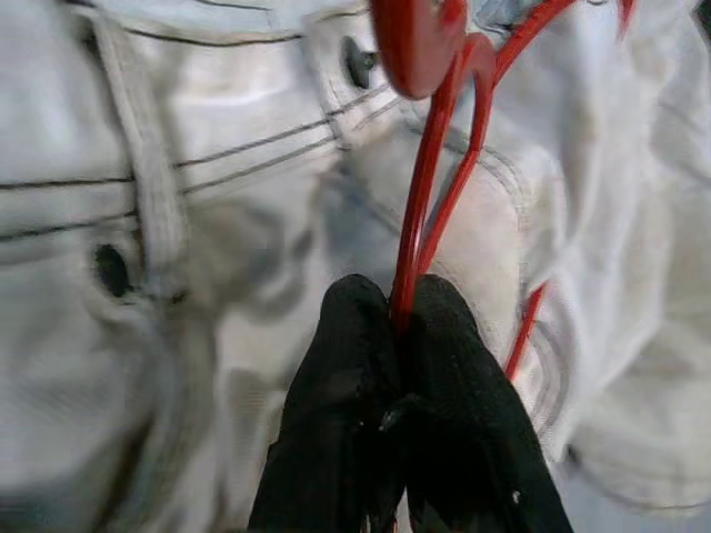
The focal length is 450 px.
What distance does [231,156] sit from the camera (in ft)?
0.41

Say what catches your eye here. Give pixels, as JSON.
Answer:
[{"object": "thin red hanger", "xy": [428, 212]}]

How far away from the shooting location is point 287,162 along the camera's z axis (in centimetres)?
13.5

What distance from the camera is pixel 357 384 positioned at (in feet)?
0.20

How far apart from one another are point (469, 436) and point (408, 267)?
0.100ft

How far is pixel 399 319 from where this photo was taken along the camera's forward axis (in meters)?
0.08

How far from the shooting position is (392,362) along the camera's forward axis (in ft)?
0.23

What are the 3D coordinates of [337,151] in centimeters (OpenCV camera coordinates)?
(-0.4, -3.5, 14.1)

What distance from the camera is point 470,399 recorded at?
6.2cm

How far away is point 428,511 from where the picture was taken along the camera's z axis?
0.06 m

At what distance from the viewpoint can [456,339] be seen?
7.1cm

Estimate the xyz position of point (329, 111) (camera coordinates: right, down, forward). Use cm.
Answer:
(-0.7, -4.8, 14.3)

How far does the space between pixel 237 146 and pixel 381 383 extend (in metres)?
0.09
